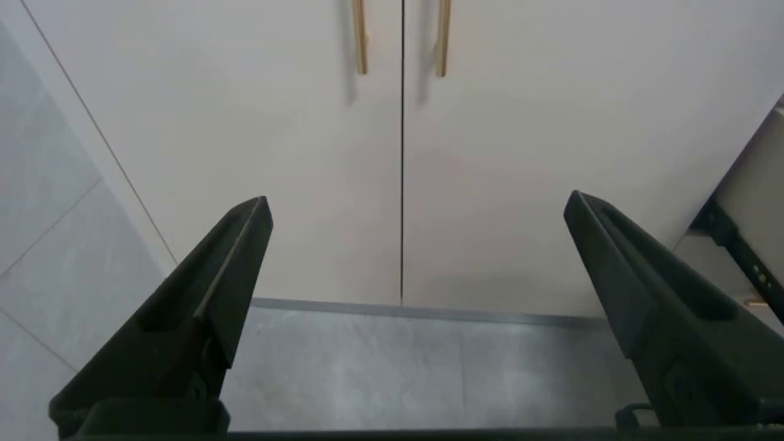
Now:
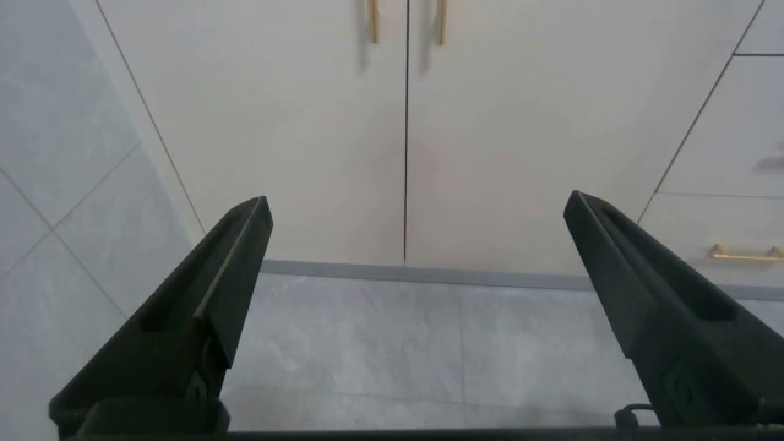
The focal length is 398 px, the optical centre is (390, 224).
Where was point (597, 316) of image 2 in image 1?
[611, 357]
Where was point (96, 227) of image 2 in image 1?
[44, 281]
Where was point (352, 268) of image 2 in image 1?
[344, 304]
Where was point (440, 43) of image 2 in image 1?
[441, 74]
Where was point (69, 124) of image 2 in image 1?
[4, 167]
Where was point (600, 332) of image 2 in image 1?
[616, 376]
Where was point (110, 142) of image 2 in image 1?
[61, 183]
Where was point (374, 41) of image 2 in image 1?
[363, 71]
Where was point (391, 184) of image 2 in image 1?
[385, 224]
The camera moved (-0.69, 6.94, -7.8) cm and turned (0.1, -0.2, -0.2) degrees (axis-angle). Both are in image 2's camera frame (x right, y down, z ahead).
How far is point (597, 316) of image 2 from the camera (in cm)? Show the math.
Match in image 1: (611, 357)
Lens distortion: small
With the camera's turn undone = (611, 357) rotated by (-0.1, 0.2, 0.2) degrees = (612, 359)
Parallax in y = 359 - 316 = 43 px
Pixels from centre = 359 - 224 = 135 px
Depth = (focal length · move down - pixels from centre · move ahead) / parallax = (398 · 6.94 - 135 · (-7.8)) / 43 = (2762.12 - (-1053)) / 43 = 3815.12 / 43 = 88.7 cm
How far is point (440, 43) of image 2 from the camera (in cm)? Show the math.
Match in image 1: (441, 74)
Lens distortion: small
With the camera's turn undone = (441, 74) rotated by (-0.1, 0.2, 0.2) degrees = (443, 75)
Parallax in y = 75 - 43 = 32 px
Pixels from centre = 75 - 224 = -149 px
Depth = (focal length · move down - pixels from centre · move ahead) / parallax = (398 · 6.94 - (-149) · (-7.8)) / 32 = (2762.12 - 1162.2) / 32 = 1599.92 / 32 = 50.0 cm
